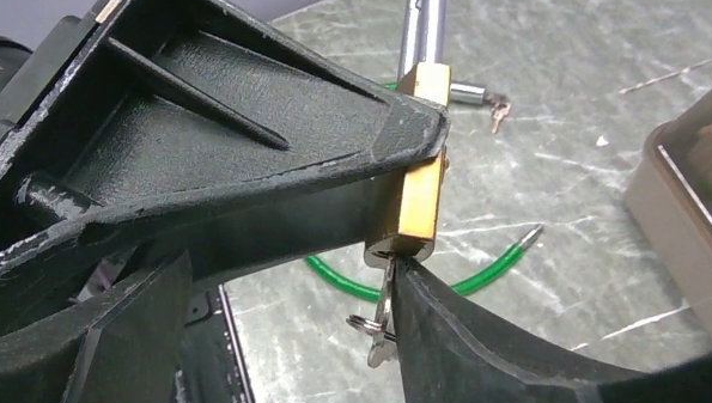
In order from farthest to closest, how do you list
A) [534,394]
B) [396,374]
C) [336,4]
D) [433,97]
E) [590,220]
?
[336,4], [590,220], [396,374], [433,97], [534,394]

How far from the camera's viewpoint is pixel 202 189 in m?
0.114

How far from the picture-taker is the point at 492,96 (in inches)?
23.94

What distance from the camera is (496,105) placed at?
603 mm

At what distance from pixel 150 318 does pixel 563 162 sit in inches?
21.18

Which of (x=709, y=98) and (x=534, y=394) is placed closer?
(x=534, y=394)

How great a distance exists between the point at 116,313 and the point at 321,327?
452 millimetres

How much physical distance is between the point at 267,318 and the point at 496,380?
19.53 inches

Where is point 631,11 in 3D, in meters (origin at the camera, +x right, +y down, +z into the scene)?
(0.320, -0.223, 0.634)

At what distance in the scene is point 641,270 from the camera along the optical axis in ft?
1.713

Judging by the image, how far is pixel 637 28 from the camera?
62.5cm

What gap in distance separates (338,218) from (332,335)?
1.238 ft

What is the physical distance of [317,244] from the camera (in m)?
0.173

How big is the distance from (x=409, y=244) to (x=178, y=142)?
0.202 ft

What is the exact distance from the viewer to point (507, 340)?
8.5cm

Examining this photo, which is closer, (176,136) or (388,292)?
(176,136)

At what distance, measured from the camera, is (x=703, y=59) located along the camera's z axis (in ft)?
1.974

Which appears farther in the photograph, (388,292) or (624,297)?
(624,297)

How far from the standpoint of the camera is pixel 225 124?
12.4 centimetres

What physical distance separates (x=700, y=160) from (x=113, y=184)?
45.2 cm

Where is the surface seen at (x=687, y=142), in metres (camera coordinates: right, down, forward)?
(0.263, -0.047, 0.437)

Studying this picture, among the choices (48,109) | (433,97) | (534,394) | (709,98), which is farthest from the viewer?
(709,98)

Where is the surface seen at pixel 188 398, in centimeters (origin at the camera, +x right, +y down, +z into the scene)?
(-17.1, 20.0, 51.3)
